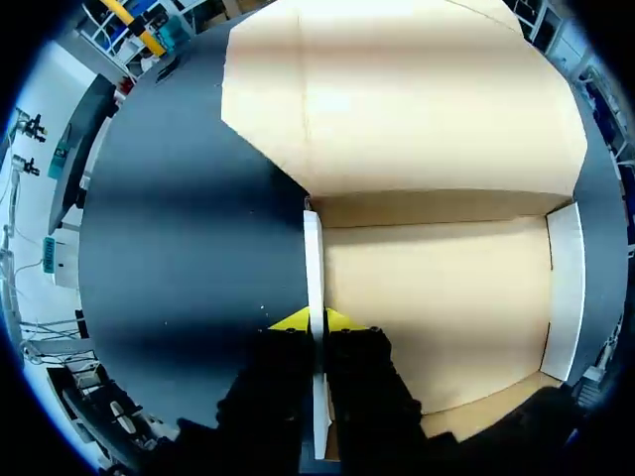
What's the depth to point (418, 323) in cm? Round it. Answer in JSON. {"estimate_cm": 10}
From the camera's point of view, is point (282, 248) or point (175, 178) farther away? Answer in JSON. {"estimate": "point (175, 178)"}
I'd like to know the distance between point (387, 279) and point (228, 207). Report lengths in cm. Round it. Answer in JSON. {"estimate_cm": 11}
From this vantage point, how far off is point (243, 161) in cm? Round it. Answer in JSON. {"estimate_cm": 14}
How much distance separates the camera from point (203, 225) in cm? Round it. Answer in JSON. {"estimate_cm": 14}
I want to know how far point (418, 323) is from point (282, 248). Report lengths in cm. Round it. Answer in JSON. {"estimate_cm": 9}
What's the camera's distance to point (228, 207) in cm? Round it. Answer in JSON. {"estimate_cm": 14}
